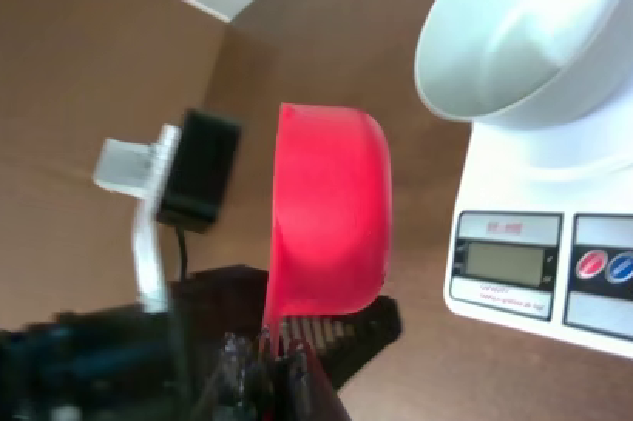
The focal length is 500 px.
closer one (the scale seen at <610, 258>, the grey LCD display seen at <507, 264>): The scale.
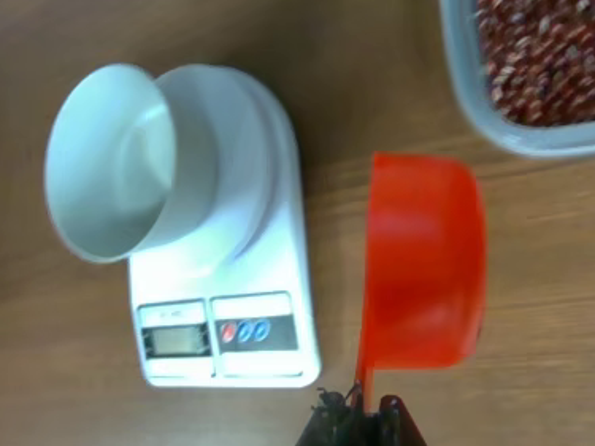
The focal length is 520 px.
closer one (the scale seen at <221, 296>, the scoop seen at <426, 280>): The scoop.
